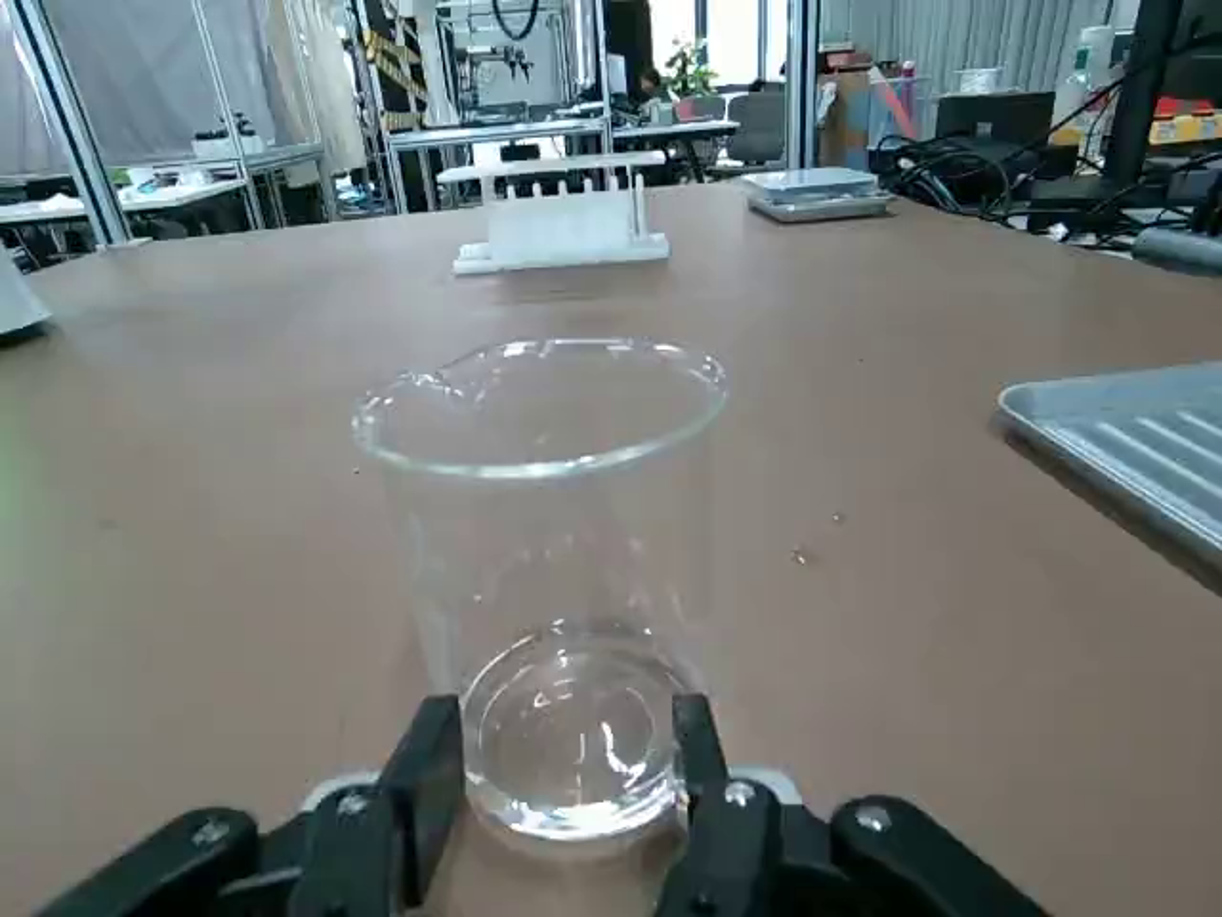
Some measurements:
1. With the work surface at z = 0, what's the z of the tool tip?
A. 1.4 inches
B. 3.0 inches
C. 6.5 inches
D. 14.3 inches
A.
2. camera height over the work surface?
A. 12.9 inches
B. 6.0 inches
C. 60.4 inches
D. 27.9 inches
B.
